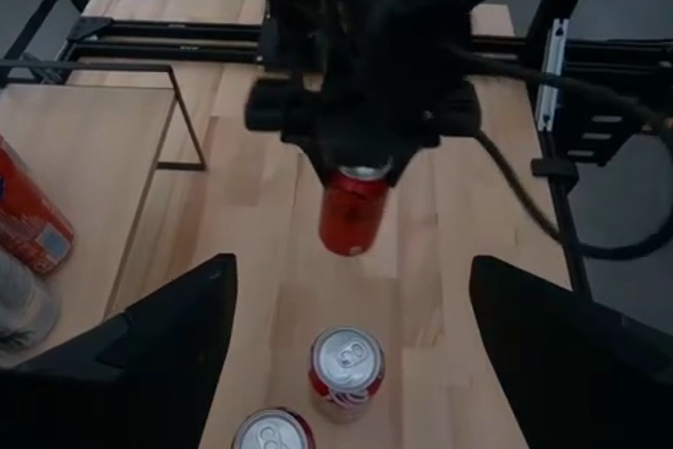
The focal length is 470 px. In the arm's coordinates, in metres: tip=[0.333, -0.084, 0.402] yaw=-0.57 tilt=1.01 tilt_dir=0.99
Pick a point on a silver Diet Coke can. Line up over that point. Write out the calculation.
Silver Diet Coke can: at (275, 432)
Spot straight below the gripper: below the picture
Gap right in the picture ≈ -0.039 m
Gap up in the picture ≈ 0.022 m
Picture right, in the arm's axes = (cos(yaw), sin(yaw)) = (cos(-0.57), sin(-0.57)) = (0.842, -0.540)
Picture up, in the arm's axes = (-sin(yaw), cos(yaw)) = (0.540, 0.842)
Move = gap right × picture right + gap up × picture up = -0.039 × (0.842, -0.540) + 0.022 × (0.540, 0.842) = (-0.021, 0.040) m
Target = tip + move = (0.333, -0.084) + (-0.021, 0.040) = (0.312, -0.044) m
Distance to move = √((-0.021)² + 0.040²) = 0.045 m
Already lined up (within 0.02 m)? 0.045 ≥ 0.02, so no
